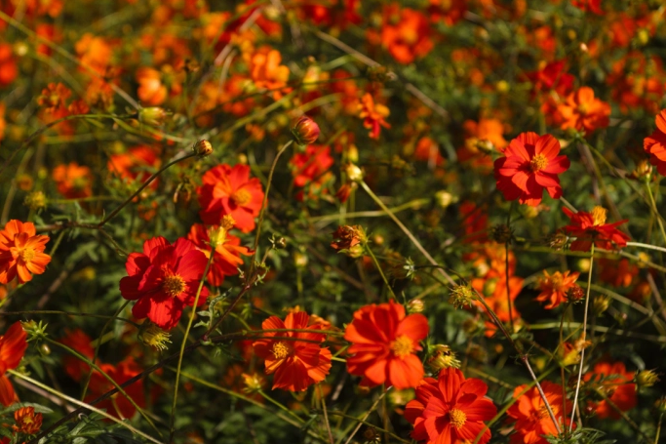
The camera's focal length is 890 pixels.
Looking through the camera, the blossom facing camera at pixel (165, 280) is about 51.8 cm away.
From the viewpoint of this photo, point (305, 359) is 52.4 cm away.
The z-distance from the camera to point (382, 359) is 48.5 cm.
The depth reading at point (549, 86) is 68.9 cm.
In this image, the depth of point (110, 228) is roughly 64.1 cm.
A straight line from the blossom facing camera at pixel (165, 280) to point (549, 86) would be 34.2 cm long.
